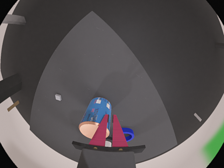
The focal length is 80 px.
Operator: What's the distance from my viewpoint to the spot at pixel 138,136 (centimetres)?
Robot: Approximately 32.1 cm
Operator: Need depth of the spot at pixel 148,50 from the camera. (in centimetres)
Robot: Approximately 76.3 cm
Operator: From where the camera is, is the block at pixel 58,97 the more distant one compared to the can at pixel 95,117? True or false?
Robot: True
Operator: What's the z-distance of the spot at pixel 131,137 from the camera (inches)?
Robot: Approximately 11.4 in
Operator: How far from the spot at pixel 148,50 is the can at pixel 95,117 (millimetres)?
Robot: Approximately 874 mm
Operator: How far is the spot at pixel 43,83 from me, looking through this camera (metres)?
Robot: Approximately 0.236 m
